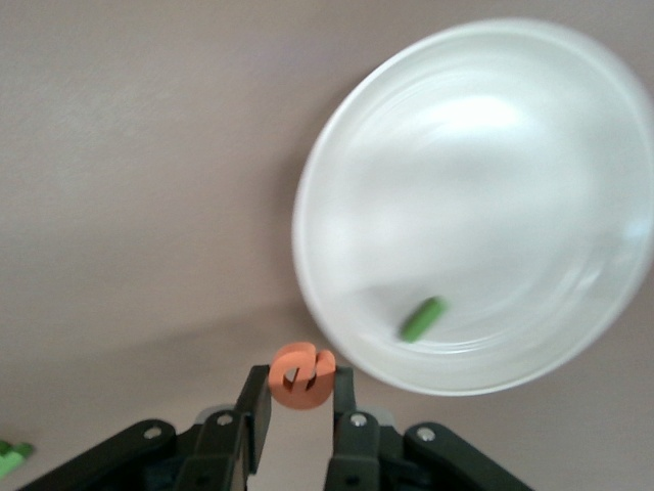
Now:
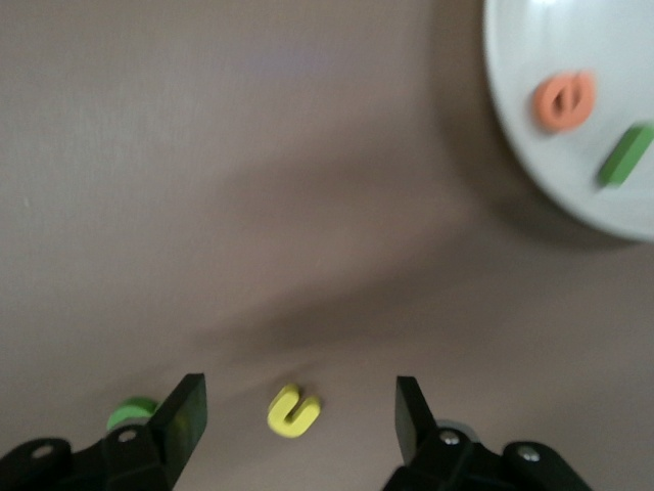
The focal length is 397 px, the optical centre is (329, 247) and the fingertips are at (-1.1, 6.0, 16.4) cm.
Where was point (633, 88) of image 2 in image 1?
[434, 271]
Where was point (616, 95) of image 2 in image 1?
[420, 274]
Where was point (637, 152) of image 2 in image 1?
[427, 320]
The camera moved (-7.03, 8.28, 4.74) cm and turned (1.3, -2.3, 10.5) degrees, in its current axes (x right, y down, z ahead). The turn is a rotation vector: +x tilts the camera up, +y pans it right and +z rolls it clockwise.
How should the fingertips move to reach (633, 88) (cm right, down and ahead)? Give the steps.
Same point in image 1: (434, 271)
Lens distortion: small
Without the rotation = (434, 271) rotated by (-1.3, 2.3, -10.5) degrees = (455, 259)
Parallax in x = 455 - 633 = -178 px
Pixels from centre = 455 - 329 = 126 px
Depth = (focal length * move right - pixels from centre * move ahead) / parallax = (397 * (-7.03) - 126 * 4.74) / (-178) = (-2790.91 - 597.24) / (-178) = -3388.15 / (-178) = 19.0 cm
Right of the camera: about 14.7 cm
Down from the camera: about -7.7 cm
From the fingertips = (right, down, depth) - fingertips = (14.7, -7.7, 19.0) - (-1.1, 6.0, 16.4) = (15.8, -13.7, 2.6) cm
Is that point where the fingertips would close? no
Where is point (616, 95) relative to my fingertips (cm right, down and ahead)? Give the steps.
Same point in image 1: (420, 274)
Lens distortion: small
Without the rotation = (420, 274) rotated by (-1.3, 2.3, -10.5) degrees = (441, 265)
Parallax in x = 441 - 616 = -175 px
Pixels from centre = 441 - 329 = 112 px
Depth = (focal length * move right - pixels from centre * move ahead) / parallax = (397 * (-7.03) - 112 * 4.74) / (-175) = (-2790.91 - 530.88) / (-175) = -3321.79 / (-175) = 19.0 cm
Right of the camera: about 13.9 cm
Down from the camera: about -7.3 cm
From the fingertips = (right, down, depth) - fingertips = (13.9, -7.3, 19.0) - (-1.1, 6.0, 16.4) = (15.0, -13.3, 2.6) cm
Is that point where the fingertips would close? no
